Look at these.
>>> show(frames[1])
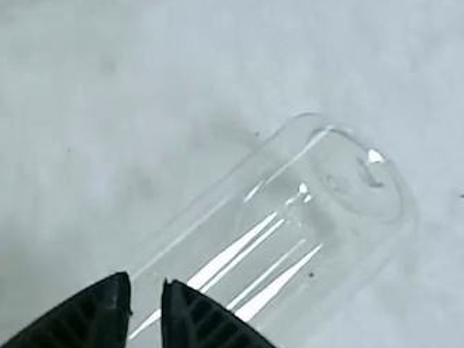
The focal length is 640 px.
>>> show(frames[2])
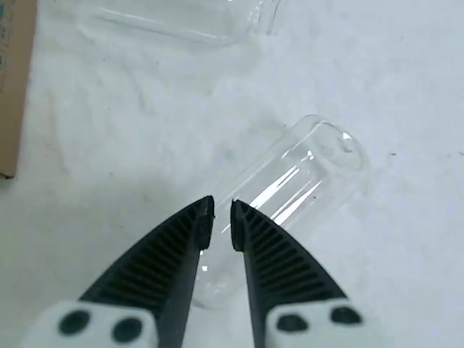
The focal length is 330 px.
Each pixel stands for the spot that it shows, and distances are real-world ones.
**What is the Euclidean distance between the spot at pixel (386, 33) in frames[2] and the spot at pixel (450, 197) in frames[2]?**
10.2 cm.

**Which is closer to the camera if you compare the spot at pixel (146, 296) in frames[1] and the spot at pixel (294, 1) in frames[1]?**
The spot at pixel (146, 296) in frames[1].

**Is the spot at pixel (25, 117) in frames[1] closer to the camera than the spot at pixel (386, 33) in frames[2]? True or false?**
True.

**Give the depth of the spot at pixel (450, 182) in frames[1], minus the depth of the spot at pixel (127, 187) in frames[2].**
2.7 cm.

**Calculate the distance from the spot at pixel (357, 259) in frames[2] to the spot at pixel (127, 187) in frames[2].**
12.5 cm.

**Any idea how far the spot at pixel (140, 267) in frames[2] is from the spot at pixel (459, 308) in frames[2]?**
16.9 cm.

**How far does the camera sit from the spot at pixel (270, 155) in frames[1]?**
18.6 cm.

